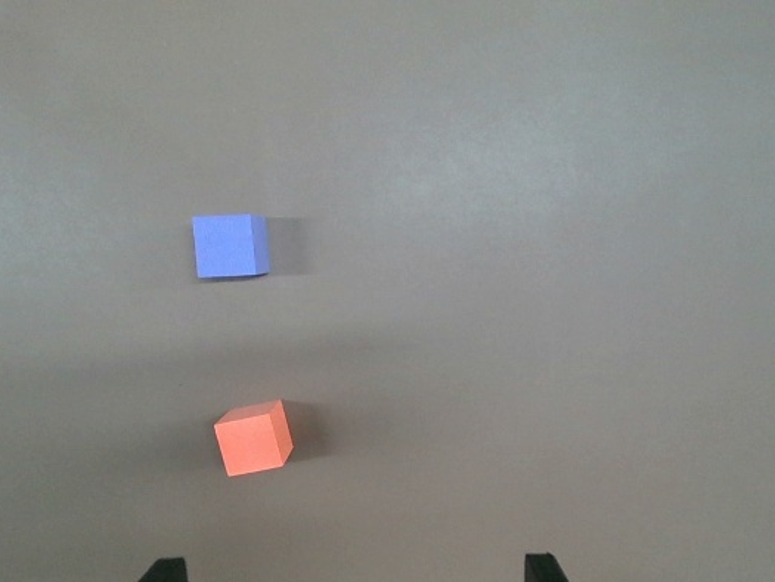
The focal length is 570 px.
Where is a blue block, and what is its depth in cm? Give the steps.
Position in the image: (229, 240)
Edge pixels: (229, 216), (231, 275)
Apparent span = √((231 - 229)² + (275 - 216)²) = 59 px
True span ≈ 5.8 cm
Distance from the camera = focal length · true span / apparent span = 570 · 5.8 / 59 = 56.0 cm
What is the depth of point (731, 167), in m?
0.604
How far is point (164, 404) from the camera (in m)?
0.670
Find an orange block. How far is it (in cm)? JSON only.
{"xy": [254, 439], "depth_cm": 60.7}
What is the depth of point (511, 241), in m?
0.625
